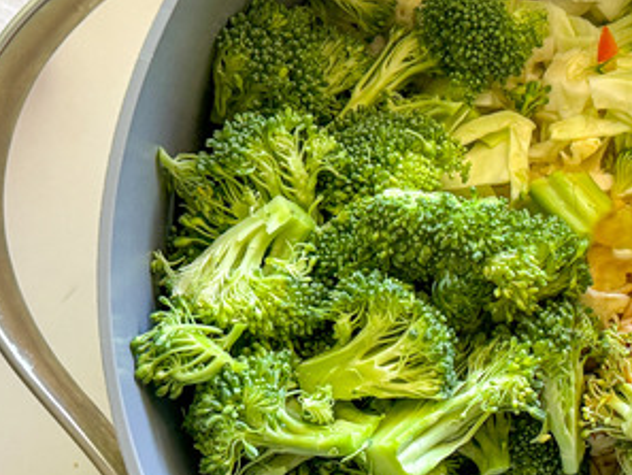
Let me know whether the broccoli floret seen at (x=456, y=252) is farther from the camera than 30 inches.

no

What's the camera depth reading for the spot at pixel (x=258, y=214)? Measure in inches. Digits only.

16.7

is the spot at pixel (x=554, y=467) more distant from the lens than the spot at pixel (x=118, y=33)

no

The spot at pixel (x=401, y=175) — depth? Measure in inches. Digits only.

17.0

